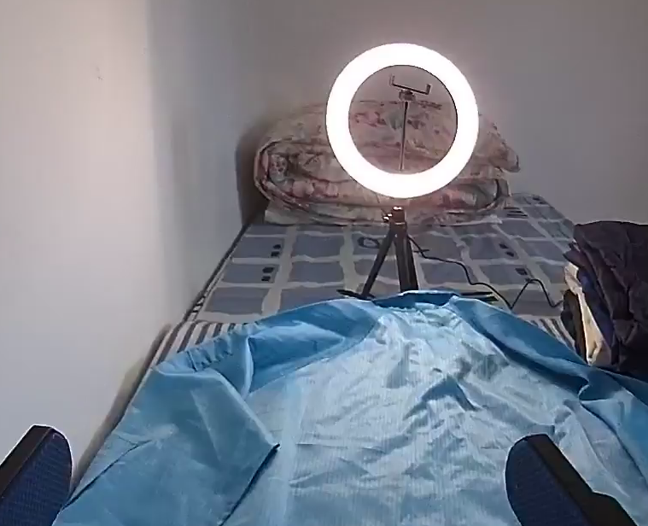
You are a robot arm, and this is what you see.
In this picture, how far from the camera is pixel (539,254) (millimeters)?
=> 1338 millimeters.
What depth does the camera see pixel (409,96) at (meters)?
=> Estimated at 0.931 meters.
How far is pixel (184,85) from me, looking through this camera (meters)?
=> Estimated at 1.034 meters.
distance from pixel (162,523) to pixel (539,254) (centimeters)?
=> Around 116.7 centimeters.
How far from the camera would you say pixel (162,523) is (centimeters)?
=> That's 50.3 centimeters.
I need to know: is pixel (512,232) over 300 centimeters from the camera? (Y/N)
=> N.
